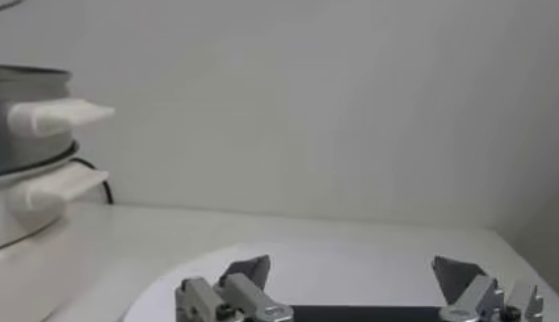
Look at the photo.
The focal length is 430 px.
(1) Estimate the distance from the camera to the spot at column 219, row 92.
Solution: ~69.0 centimetres
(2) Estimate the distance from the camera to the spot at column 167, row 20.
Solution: ~67.7 centimetres
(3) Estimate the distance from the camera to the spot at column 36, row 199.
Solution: ~36.2 centimetres
